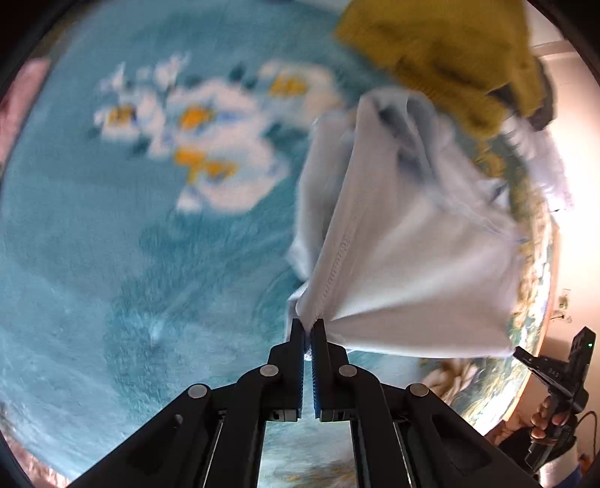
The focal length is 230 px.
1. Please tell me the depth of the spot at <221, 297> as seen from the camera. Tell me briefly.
15.7 centimeters, roughly.
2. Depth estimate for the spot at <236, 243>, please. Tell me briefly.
15.8 centimeters from the camera.
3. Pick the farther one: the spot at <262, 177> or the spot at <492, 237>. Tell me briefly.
The more distant is the spot at <492, 237>.
